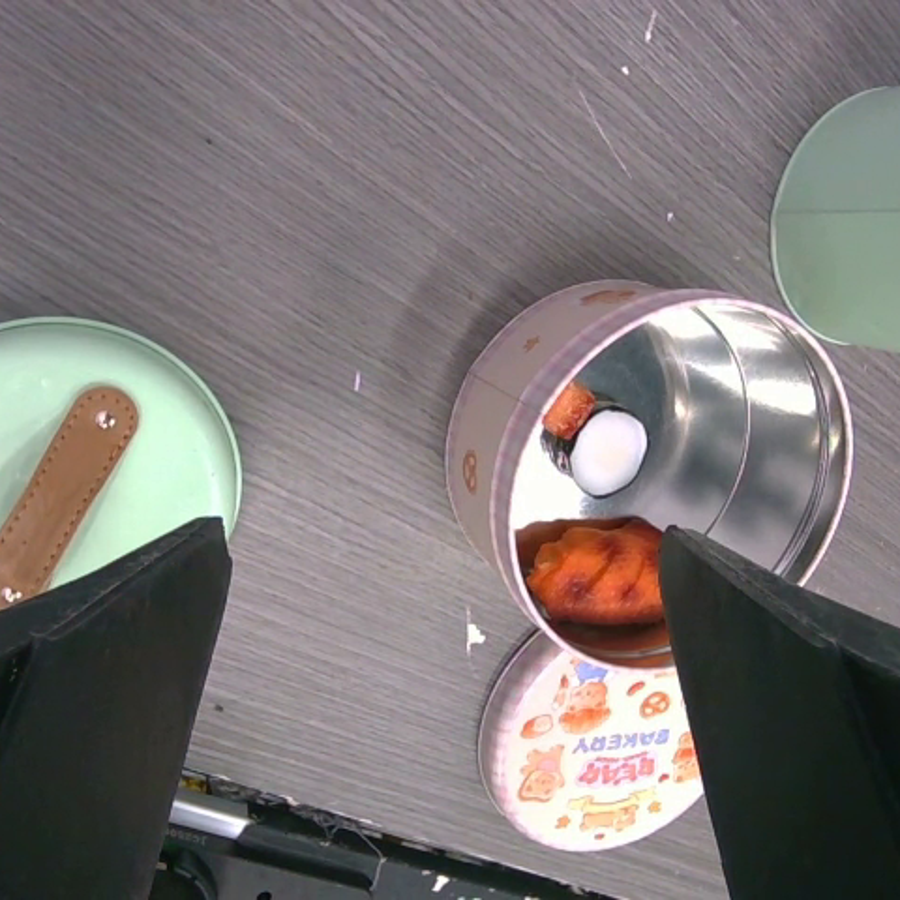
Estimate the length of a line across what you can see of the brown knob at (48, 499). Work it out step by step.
Actual size ≈ 1.8 cm
Edges: (26, 486), (82, 519)
Size in pixels = sqrt((82 - 26)^2 + (519 - 486)^2) = 65 px
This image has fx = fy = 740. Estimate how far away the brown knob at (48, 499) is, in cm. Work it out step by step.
Depth = focal length * actual size / size in pixels = 740 * 1.8 / 65 = 20.5 cm
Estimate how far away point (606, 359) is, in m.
0.284
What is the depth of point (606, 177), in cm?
27.5
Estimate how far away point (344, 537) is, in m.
0.283
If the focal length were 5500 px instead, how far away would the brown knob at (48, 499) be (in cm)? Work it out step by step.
Depth = focal length * actual size / size in pixels = 5500 * 1.8 / 65 = 152.3 cm
